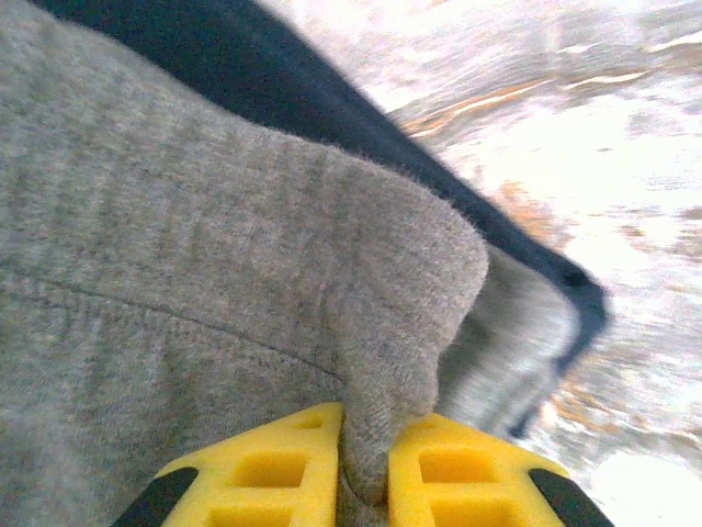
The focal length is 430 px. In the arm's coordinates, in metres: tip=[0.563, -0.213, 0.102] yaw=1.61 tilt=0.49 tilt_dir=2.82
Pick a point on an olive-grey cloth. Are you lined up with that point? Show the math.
Olive-grey cloth: at (215, 275)
Where the gripper would land: (362, 426)
Offset right in the picture ≈ -0.036 m
Offset up in the picture ≈ 0.032 m
Picture right, in the arm's axes = (cos(yaw), sin(yaw)) = (cos(1.61), sin(1.61)) = (-0.039, 0.999)
Picture up, in the arm's axes = (-sin(yaw), cos(yaw)) = (-0.999, -0.039)
Move = offset right × picture right + offset up × picture up = -0.036 × (-0.039, 0.999) + 0.032 × (-0.999, -0.039) = (-0.031, -0.037) m
Goal = tip + move = (0.563, -0.213) + (-0.031, -0.037) = (0.532, -0.250) m
Distance to move = √((-0.031)² + (-0.037)²) = 0.048 m
Lined up (within 0.02 m)? 0.048 ≥ 0.02, so no
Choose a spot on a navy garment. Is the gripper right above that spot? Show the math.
Navy garment: at (225, 48)
Where the gripper would land: (362, 426)
Offset right in the picture ≈ -0.036 m
Offset up in the picture ≈ 0.109 m
Picture right, in the arm's axes = (cos(yaw), sin(yaw)) = (cos(1.61), sin(1.61)) = (-0.039, 0.999)
Picture up, in the arm's axes = (-sin(yaw), cos(yaw)) = (-0.999, -0.039)
Move = offset right × picture right + offset up × picture up = -0.036 × (-0.039, 0.999) + 0.109 × (-0.999, -0.039) = (-0.107, -0.040) m
Goal = tip + move = (0.563, -0.213) + (-0.107, -0.040) = (0.456, -0.253) m
Distance to move = √((-0.107)² + (-0.040)²) = 0.114 m
Lined up (within 0.02 m)? 0.114 ≥ 0.02, so no
